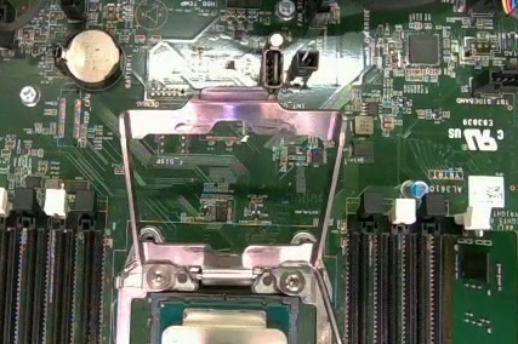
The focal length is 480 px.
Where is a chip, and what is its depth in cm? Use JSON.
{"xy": [423, 44], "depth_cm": 17.9}
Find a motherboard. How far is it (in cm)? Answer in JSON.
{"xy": [329, 189], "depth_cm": 17.4}
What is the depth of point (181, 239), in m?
0.17
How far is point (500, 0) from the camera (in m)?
0.16
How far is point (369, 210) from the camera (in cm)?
16.0
